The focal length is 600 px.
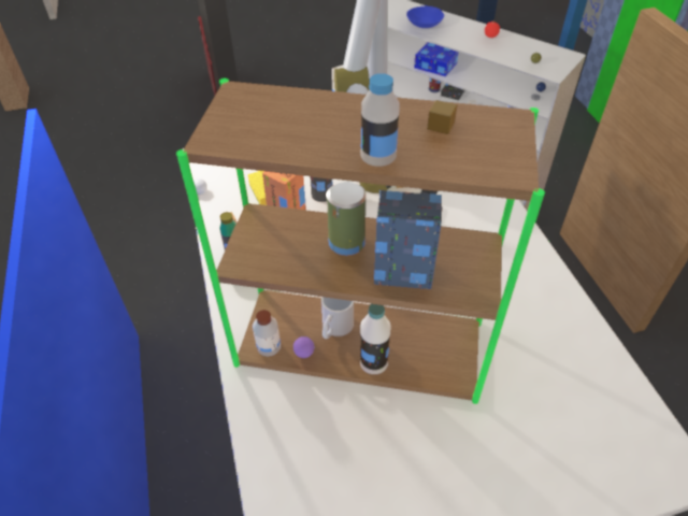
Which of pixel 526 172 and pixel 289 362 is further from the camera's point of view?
pixel 289 362

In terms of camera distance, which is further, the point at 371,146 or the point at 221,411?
the point at 221,411

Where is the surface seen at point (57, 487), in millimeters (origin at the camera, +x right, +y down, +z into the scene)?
(-545, 436, 1143)

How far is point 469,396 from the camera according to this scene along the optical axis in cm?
117.9

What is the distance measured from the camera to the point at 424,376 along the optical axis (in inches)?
47.53

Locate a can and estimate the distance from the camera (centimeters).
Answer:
(346,217), 99.9 centimeters

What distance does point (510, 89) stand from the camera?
2361 millimetres

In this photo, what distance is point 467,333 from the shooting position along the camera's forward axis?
4.191 feet

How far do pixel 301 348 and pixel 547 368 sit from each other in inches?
20.07

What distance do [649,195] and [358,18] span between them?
4.239 feet

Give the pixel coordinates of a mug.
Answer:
(337, 319)

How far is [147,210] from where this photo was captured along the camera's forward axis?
278.5 cm

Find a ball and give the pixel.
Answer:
[303,347]

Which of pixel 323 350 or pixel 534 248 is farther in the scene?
pixel 534 248

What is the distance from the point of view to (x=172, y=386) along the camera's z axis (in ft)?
7.07

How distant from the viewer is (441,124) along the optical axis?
2.827 ft

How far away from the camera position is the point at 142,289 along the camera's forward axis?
2.46m

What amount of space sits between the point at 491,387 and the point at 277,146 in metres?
0.68

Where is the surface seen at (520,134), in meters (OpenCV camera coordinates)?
(0.257, -0.179, 0.869)

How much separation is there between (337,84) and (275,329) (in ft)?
1.80

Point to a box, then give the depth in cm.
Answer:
[406,239], 93.6 cm
